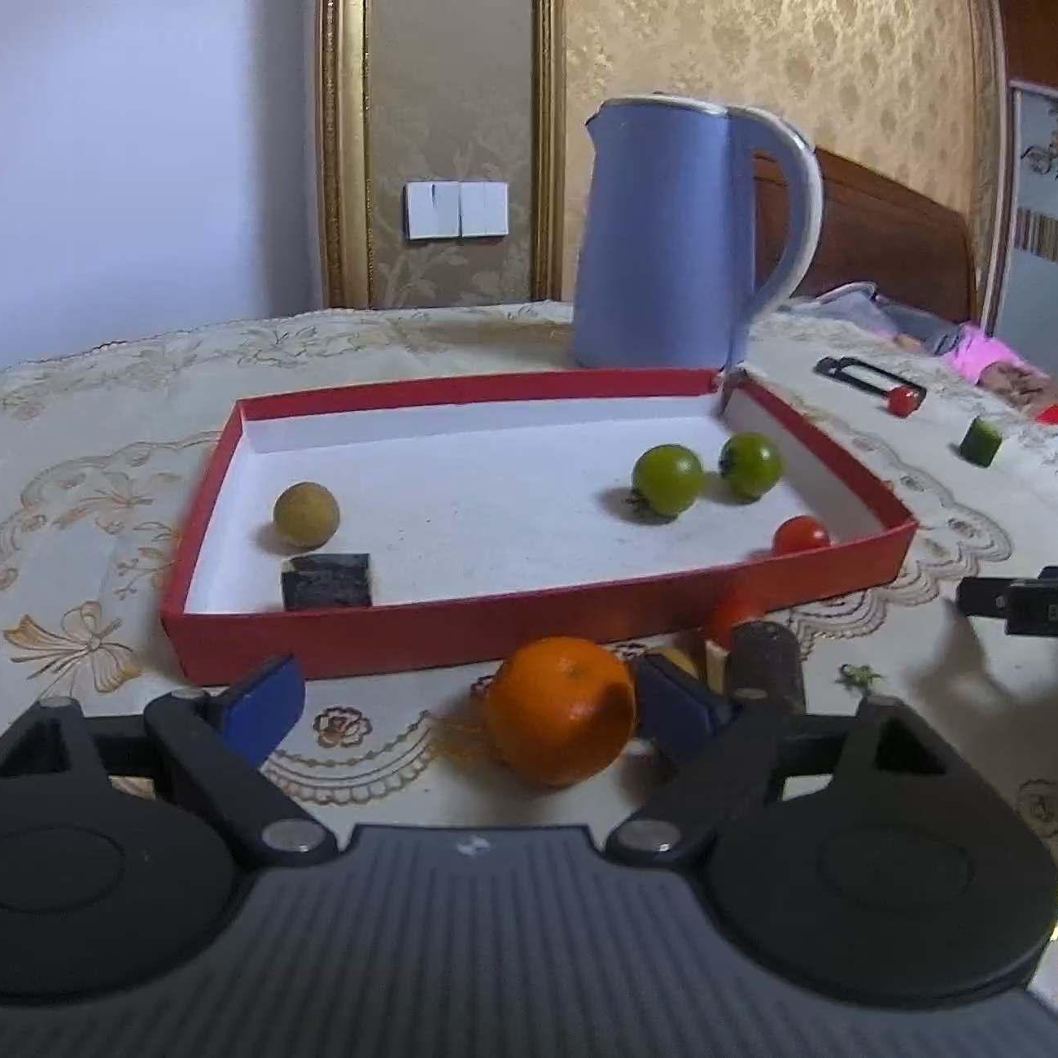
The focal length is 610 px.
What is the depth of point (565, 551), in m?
0.26
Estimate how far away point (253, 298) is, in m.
0.86
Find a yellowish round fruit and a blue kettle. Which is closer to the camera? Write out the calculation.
Yellowish round fruit: at (307, 516), depth ≈ 24.4 cm
Blue kettle: at (668, 291), depth ≈ 40.5 cm
Comparison: 24.4 < 40.5
Closer: yellowish round fruit
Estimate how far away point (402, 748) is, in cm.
17.3
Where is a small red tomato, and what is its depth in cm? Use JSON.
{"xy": [799, 534], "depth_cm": 23.4}
